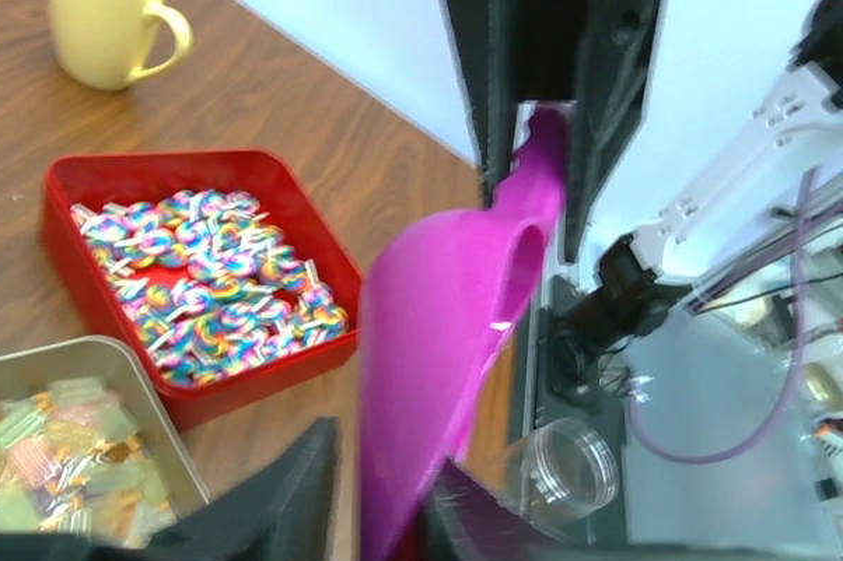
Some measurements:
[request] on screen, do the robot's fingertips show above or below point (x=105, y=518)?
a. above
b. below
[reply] a
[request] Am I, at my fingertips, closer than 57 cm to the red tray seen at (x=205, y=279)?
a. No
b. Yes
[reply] b
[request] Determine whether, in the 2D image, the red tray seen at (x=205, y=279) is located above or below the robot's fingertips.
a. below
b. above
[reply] b
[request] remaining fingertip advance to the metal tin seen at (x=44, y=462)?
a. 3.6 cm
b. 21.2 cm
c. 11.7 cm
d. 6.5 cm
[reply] d
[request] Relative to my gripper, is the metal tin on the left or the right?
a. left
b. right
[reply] a
